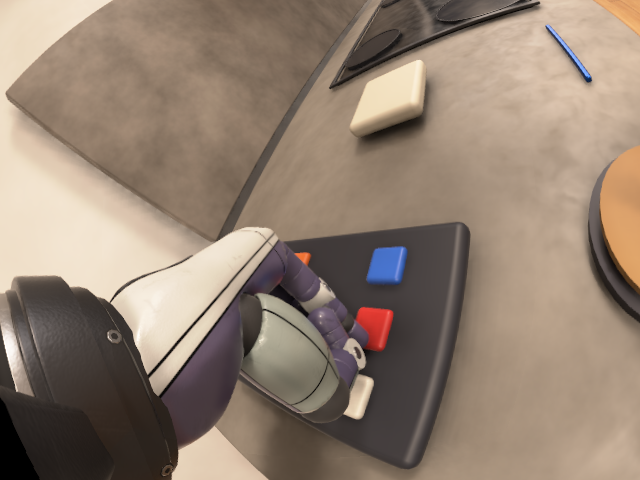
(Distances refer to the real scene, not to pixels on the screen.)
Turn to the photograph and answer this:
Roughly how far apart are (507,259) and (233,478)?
0.884 meters

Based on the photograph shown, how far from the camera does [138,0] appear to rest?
0.408 metres

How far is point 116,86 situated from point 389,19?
0.727m

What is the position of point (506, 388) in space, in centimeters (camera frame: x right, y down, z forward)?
(10.5, 8.4, 11.6)

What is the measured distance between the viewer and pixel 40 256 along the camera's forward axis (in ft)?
1.145

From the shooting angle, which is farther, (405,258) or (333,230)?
(333,230)

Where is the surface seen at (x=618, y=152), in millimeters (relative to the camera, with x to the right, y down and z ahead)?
(220, -64, 110)

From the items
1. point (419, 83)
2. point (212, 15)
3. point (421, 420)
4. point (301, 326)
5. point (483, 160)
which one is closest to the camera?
point (301, 326)

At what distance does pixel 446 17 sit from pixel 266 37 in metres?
0.561

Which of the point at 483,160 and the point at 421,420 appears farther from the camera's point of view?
the point at 483,160

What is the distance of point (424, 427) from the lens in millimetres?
117

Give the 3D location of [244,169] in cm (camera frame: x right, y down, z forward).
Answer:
(-18.1, -16.9, 63.5)

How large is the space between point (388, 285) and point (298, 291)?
0.230ft

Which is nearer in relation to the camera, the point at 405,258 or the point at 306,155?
the point at 405,258

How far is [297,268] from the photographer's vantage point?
5.45 inches

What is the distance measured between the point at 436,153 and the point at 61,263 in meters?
0.660

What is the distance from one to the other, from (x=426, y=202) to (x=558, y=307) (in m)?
0.141

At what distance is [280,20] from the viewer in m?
0.737

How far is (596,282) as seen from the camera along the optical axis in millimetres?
102

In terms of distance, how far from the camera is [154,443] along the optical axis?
0.036 metres

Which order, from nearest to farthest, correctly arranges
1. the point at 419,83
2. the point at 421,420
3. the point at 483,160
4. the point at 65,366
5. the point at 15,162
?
the point at 65,366
the point at 421,420
the point at 483,160
the point at 419,83
the point at 15,162

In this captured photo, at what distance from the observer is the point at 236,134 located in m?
0.622

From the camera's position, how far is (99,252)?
0.445 meters
